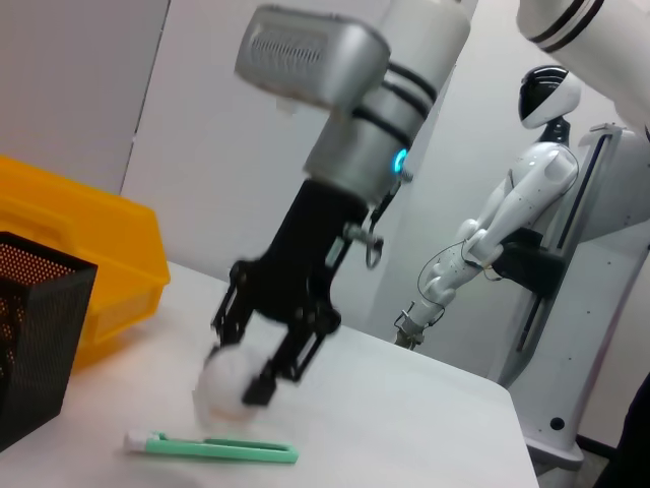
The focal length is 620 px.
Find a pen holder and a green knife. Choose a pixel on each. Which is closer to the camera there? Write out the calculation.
Pen holder: pixel (36, 325), depth: about 36.0 cm
Green knife: pixel (218, 447), depth: about 43.2 cm
Depths: 36.0 < 43.2
Closer to the camera: pen holder
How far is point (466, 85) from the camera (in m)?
2.593
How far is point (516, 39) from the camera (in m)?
2.529
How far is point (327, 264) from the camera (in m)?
0.409
